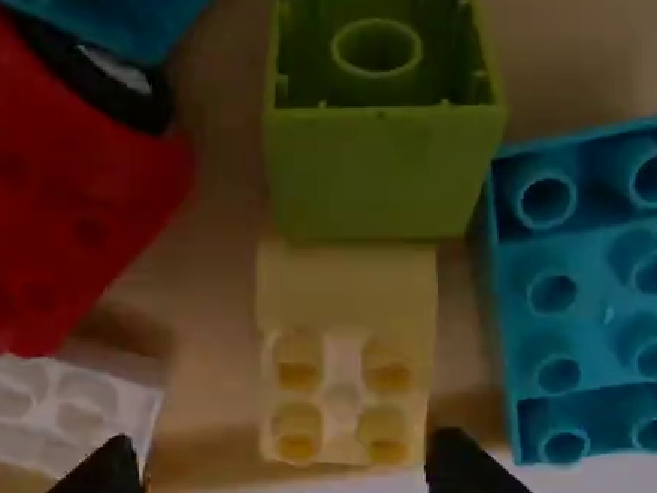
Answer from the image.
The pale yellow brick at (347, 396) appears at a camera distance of 4 inches.
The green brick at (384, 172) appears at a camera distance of 3 inches.
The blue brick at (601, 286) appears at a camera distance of 4 inches.
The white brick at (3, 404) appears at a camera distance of 5 inches.
